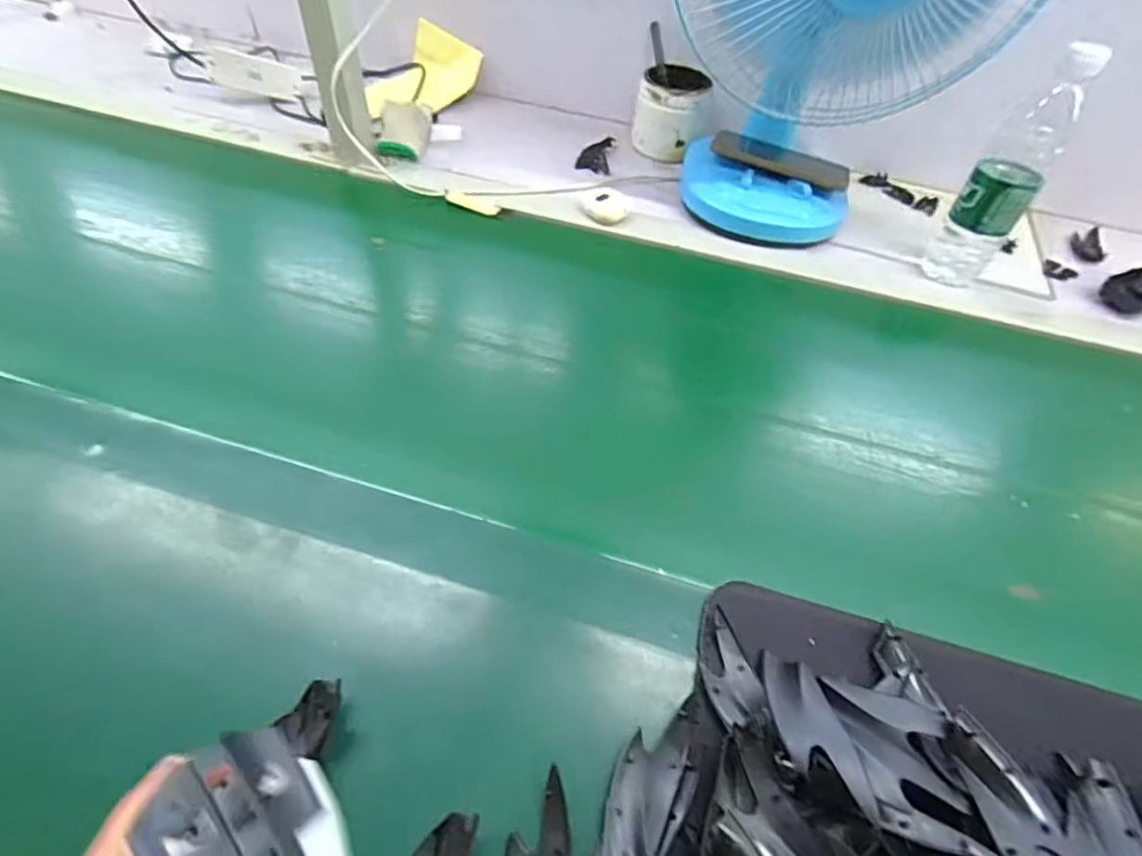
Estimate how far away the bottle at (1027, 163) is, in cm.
57.8
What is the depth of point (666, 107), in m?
0.729
